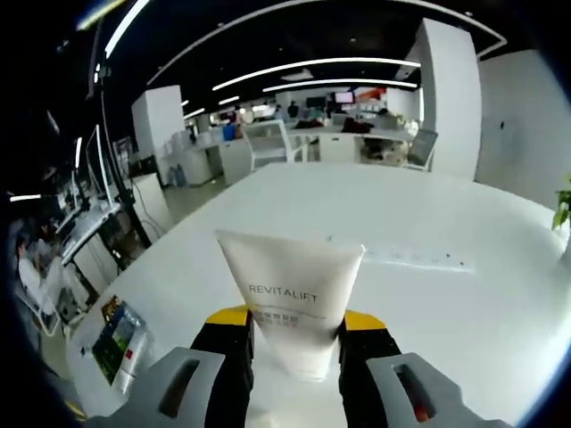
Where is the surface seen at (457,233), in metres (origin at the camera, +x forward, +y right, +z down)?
(0.322, 0.371, 0.023)

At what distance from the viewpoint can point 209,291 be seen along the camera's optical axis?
0.28 m

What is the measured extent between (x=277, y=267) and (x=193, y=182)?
3.70 m

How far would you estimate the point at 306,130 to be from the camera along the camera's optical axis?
2.31 metres

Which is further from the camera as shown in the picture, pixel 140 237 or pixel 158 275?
pixel 140 237

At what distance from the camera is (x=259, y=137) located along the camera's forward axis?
1.62m

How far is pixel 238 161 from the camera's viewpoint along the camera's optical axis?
8.024 ft

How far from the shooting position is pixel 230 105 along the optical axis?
422.0cm

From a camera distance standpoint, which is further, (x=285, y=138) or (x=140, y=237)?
(x=285, y=138)

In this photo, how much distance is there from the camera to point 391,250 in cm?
31.6

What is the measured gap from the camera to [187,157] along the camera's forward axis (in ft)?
9.45

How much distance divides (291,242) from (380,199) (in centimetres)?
48.5

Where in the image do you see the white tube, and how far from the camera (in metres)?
[290, 299], 0.078 metres

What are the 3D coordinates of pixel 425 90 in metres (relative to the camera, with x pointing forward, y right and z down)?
(1.674, 1.775, -1.846)

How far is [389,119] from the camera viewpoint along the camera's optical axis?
2.76m

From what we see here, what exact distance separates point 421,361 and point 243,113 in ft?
16.55

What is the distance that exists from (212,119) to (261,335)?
515.1 cm

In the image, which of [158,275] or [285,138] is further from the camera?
[285,138]
